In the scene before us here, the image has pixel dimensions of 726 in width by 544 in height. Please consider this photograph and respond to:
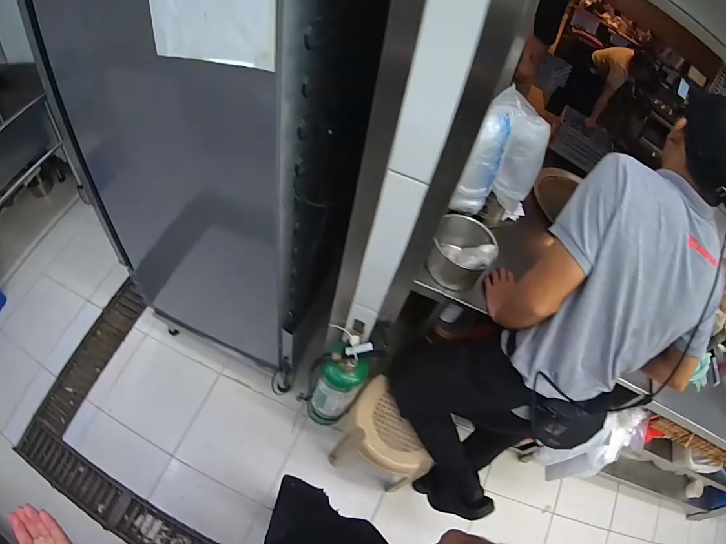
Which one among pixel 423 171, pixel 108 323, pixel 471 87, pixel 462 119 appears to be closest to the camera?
pixel 471 87

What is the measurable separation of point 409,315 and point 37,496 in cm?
169.5

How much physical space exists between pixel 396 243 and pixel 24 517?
0.720 m

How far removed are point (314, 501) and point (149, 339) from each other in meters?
1.065

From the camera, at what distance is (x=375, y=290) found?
0.866m

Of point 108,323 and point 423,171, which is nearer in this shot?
point 423,171

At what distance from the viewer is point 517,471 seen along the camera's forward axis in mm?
1536

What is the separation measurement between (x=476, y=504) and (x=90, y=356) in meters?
1.694

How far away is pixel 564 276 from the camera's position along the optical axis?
598 mm

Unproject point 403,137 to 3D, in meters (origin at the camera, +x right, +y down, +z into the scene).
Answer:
(0.064, -0.199, 0.563)

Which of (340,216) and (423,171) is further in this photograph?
(340,216)

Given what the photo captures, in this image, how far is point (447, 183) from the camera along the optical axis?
605mm

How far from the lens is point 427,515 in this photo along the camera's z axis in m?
1.400

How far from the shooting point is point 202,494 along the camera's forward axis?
4.119ft

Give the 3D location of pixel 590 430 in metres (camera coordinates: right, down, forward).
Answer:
(0.500, 0.316, 0.701)

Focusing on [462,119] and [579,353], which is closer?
[462,119]

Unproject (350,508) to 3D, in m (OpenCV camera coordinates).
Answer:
(-0.023, 0.865, 1.277)

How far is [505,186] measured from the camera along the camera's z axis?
932mm

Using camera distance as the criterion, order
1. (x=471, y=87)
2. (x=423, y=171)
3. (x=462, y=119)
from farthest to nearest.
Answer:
1. (x=423, y=171)
2. (x=462, y=119)
3. (x=471, y=87)

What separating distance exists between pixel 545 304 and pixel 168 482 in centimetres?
144.4

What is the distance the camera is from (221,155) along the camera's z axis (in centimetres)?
162.0

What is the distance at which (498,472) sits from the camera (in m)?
1.516

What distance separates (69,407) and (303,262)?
1364 millimetres
